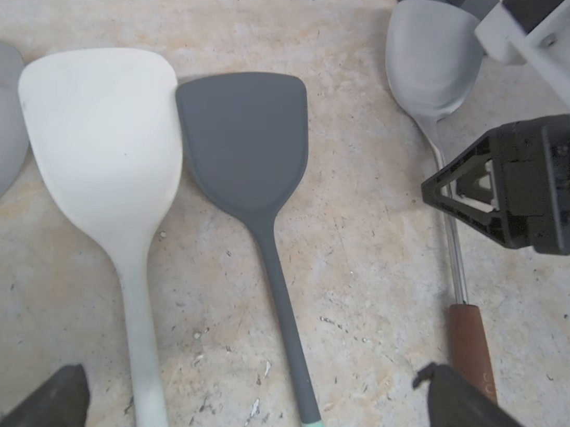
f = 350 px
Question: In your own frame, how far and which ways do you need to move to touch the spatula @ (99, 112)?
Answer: 8.6 cm to the left, 2.7 cm up and 13.8 cm forward.

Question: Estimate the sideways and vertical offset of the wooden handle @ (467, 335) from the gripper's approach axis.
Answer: 14.9 cm to the right and 10.6 cm down.

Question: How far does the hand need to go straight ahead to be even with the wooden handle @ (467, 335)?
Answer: 10.2 cm.

